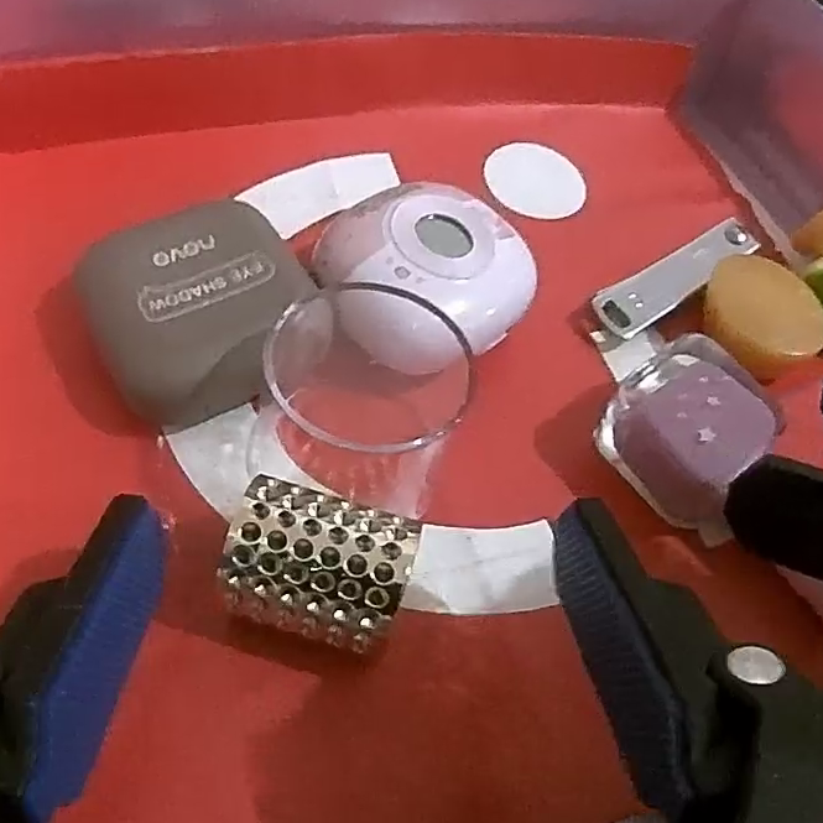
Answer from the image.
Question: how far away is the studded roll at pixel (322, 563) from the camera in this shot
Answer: 11.8 centimeters

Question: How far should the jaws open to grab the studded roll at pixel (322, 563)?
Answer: 3.1 centimeters

